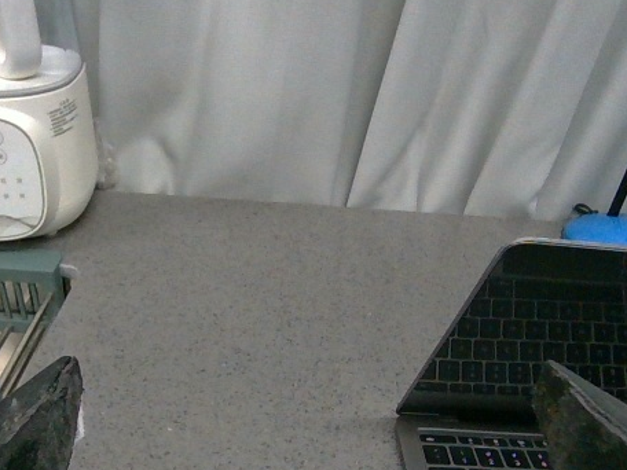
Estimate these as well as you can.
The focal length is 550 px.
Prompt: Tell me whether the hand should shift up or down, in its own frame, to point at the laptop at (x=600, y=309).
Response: You'd move down.

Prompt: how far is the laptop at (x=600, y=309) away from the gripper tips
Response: Around 10.2 in, I'd say.

